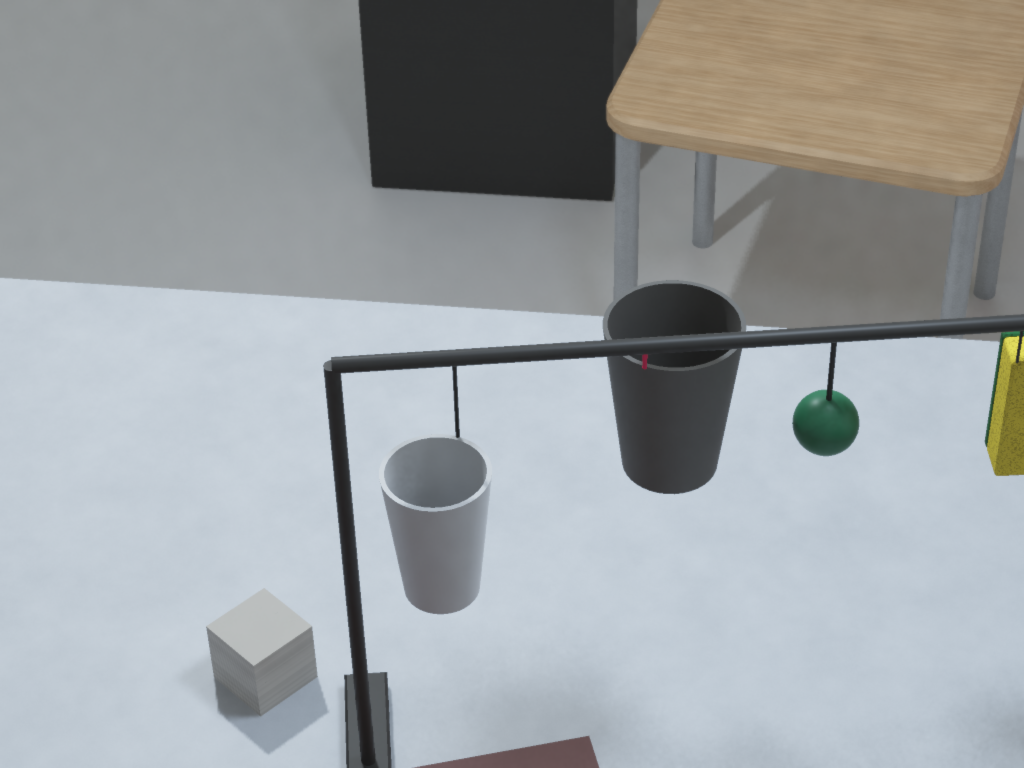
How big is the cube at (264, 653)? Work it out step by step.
Physical size ≈ 7.2 cm
Edge pixels: (233, 608), (292, 694)
Size in pixels = √((292 − 233)² + (694 − 608)²) = 104 px
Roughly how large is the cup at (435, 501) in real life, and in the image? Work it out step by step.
Physical size ≈ 10.9 cm
Edge pixels: (435, 434), (435, 613)
Size in pixels = 613 − 434 = 179 px
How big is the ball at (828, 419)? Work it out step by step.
Physical size ≈ 4.0 cm
Edge pixels: (802, 446), (849, 399)
Size in pixels = √((849 − 802)² + (446 − 399)²) = 66 px
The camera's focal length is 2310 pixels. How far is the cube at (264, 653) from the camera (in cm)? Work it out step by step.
Depth = focal length × physical size ÷ size in pixels = 2310 × 7.2 ÷ 104 = 159.9 cm
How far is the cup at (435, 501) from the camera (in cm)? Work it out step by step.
Depth = focal length × physical size ÷ size in pixels = 2310 × 10.9 ÷ 179 = 140.7 cm
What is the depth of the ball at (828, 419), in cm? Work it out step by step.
Depth = focal length × physical size ÷ size in pixels = 2310 × 4.0 ÷ 66 = 140.0 cm
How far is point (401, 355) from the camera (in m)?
1.319
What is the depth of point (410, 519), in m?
1.326
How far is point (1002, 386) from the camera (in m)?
1.383
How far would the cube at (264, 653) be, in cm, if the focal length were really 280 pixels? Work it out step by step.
Depth = focal length × physical size ÷ size in pixels = 280 × 7.2 ÷ 104 = 19.4 cm
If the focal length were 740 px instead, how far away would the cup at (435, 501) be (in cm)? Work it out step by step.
Depth = focal length × physical size ÷ size in pixels = 740 × 10.9 ÷ 179 = 45.1 cm
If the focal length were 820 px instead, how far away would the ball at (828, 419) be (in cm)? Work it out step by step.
Depth = focal length × physical size ÷ size in pixels = 820 × 4.0 ÷ 66 = 49.7 cm
